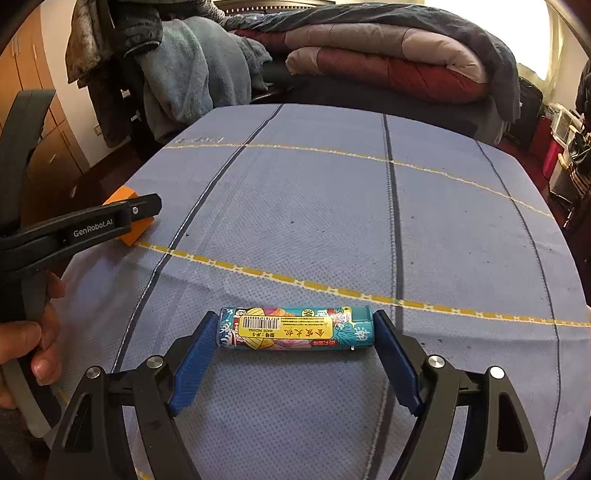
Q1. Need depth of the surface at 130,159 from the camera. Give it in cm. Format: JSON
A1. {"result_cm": 147.0}

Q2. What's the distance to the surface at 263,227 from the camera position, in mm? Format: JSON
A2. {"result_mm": 174}

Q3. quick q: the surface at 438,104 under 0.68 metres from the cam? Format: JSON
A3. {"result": true}

